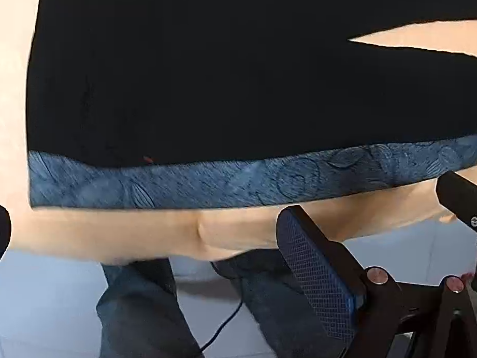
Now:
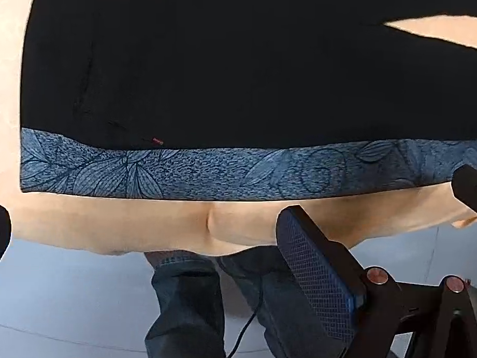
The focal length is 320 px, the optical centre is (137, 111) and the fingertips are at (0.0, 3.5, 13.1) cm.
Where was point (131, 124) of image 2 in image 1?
[124, 144]
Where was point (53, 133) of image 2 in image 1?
[57, 156]
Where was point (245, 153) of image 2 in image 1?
[225, 166]
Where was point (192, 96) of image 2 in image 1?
[176, 118]
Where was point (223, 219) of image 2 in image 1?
[212, 226]
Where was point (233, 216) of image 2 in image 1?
[220, 222]
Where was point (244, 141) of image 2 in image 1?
[224, 154]
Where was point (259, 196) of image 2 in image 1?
[240, 203]
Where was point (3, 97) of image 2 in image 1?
[11, 126]
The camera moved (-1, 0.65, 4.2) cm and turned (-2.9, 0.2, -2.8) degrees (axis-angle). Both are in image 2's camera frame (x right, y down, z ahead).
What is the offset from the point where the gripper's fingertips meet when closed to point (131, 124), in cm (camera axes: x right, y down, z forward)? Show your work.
Match in image 1: (124, 144)
Lens distortion: small
With the camera's turn undone = (124, 144) rotated by (2.9, -0.2, 2.8) degrees = (122, 127)
Shift in x = 122 - 131 = -9 px, too small to triangulate
Depth by eye: about 28.1 cm
Right of the camera = (x - centre x) * depth / focal length = (131 - 137) * 28.1 / 320 = -0.5 cm
Down from the camera = (y - centre y) * depth / focal length = (124 - 111) * 28.1 / 320 = 1.1 cm
Offset = (right, down, depth) - fingertips = (-0.5, 1.1, 28.1) - (0.0, 3.5, 13.1) = (-0.5, -2.4, 15.0) cm
Would closing now pinch that exact spot? no
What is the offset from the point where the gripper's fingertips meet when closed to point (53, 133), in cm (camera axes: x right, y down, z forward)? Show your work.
Match in image 1: (57, 156)
Lens distortion: small
With the camera's turn undone = (57, 156) rotated by (2.9, -0.2, 2.8) degrees = (55, 136)
Shift in y = 136 - 133 = 3 px, too small to triangulate
Depth by eye: about 28.6 cm
Right of the camera: about -7.7 cm
Down from the camera: about 2.1 cm
Offset = (right, down, depth) - fingertips = (-7.7, 2.1, 28.6) - (0.0, 3.5, 13.1) = (-7.7, -1.4, 15.5) cm
Would closing now pinch that exact spot? no
